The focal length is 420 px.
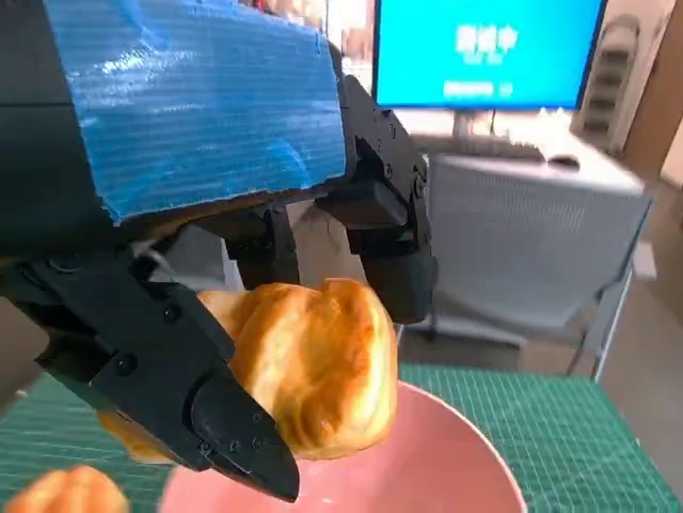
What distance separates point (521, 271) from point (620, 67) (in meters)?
3.65

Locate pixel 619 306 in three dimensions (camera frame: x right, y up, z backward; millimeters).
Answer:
(686, -115, -1018)

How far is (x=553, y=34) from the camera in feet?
3.08

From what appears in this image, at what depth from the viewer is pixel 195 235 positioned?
5.716 feet

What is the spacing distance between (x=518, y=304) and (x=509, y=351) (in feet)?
2.11

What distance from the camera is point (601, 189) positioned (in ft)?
2.90

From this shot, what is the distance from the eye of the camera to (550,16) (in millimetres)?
921

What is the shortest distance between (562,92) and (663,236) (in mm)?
2443

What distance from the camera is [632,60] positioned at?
11.587 ft

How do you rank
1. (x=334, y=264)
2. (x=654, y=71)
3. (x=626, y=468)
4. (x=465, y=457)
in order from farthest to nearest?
(x=654, y=71)
(x=334, y=264)
(x=626, y=468)
(x=465, y=457)

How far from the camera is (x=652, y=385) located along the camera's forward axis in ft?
4.94

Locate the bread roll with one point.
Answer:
[310,362]

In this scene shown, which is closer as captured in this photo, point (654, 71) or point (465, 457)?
point (465, 457)

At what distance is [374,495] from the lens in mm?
313

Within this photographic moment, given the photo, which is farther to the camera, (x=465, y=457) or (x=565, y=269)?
(x=565, y=269)

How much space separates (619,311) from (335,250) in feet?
4.91

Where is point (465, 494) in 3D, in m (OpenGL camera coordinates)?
(0.083, -0.155, -0.275)

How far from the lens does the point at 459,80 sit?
0.99 metres
